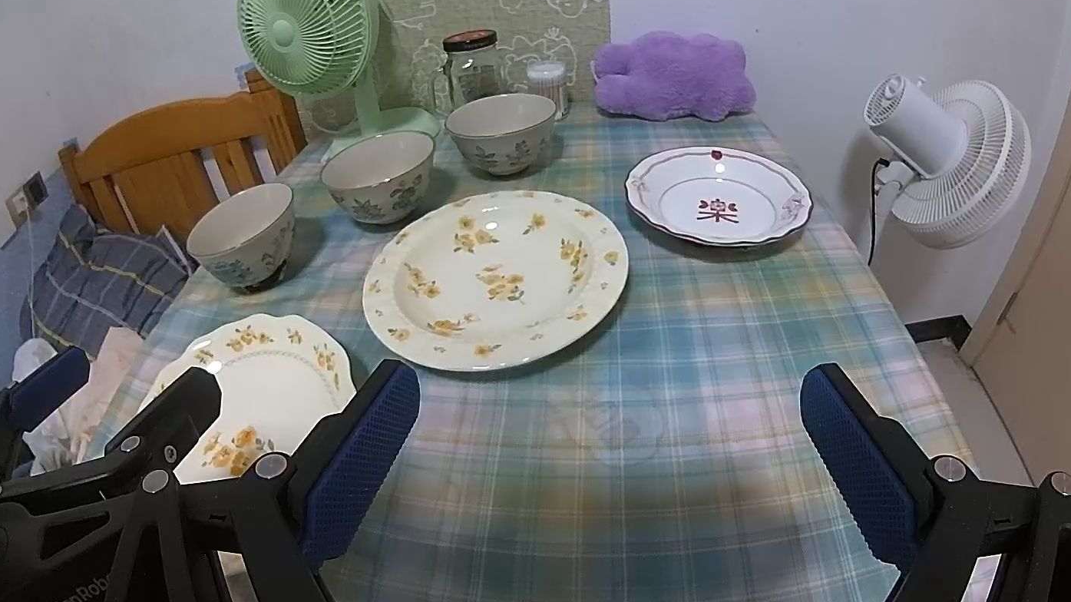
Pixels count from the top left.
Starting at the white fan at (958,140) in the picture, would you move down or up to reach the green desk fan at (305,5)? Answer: up
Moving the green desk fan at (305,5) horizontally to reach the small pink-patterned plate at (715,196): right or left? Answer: right
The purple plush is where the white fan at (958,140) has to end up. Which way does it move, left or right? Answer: left
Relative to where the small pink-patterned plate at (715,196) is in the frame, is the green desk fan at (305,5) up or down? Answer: up
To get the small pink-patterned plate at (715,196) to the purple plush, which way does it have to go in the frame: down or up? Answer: up
